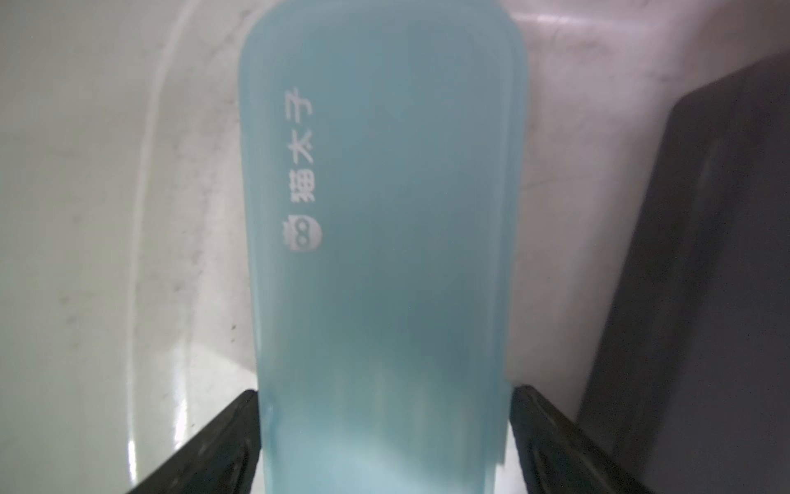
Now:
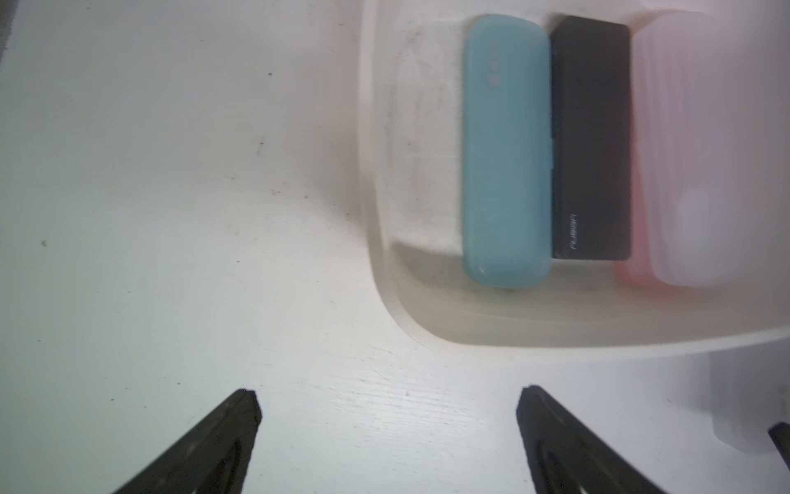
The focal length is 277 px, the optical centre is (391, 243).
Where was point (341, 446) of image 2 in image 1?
out of view
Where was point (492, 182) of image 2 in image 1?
out of view
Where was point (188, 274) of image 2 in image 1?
out of view
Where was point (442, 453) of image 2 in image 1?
out of view
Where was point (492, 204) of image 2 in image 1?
out of view
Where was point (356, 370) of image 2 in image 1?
out of view
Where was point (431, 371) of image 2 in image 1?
out of view
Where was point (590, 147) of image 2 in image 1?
out of view
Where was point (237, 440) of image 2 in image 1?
on the gripper
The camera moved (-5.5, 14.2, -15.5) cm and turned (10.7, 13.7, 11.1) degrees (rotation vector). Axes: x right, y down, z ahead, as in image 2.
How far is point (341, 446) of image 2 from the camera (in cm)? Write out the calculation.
Same point in image 1: out of view, so can't triangulate
Estimated depth ≈ 22.8 cm
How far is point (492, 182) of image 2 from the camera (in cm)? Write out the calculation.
Same point in image 1: out of view, so can't triangulate
Estimated depth ≈ 23.8 cm
